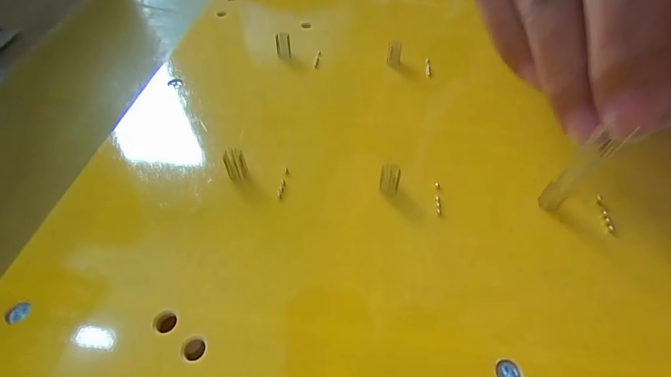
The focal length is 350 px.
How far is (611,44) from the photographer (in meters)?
0.08

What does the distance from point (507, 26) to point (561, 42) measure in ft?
0.05

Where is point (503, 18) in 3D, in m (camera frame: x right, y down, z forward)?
(0.047, -0.047, 0.096)

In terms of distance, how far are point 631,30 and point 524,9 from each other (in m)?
0.03

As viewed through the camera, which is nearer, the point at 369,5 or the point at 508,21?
the point at 508,21

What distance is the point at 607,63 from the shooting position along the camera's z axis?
7.9 cm

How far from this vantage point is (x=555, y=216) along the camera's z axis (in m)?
0.10

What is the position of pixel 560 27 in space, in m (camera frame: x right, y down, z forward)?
(0.056, -0.040, 0.087)

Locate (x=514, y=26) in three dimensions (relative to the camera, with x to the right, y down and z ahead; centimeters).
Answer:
(5.0, -4.5, 9.6)

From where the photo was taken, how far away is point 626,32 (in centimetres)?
7.5

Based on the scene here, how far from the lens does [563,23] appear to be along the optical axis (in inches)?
3.39

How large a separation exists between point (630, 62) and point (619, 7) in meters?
0.01

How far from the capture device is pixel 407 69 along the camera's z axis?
0.15 meters

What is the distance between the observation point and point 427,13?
0.20m

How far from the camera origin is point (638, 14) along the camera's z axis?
0.07 meters

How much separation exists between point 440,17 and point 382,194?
0.475 feet

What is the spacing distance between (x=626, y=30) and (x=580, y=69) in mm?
14

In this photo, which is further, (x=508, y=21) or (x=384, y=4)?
(x=384, y=4)

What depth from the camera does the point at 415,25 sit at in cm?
20.4

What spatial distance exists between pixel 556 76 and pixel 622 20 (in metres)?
0.02
